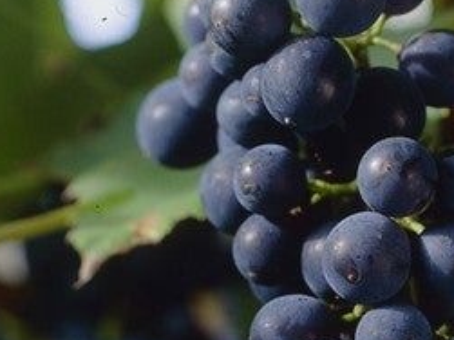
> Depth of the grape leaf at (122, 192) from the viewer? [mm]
385 mm
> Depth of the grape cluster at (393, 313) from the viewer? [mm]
294 mm
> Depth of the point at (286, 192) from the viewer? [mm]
304 mm
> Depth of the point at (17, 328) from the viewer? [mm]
474 mm
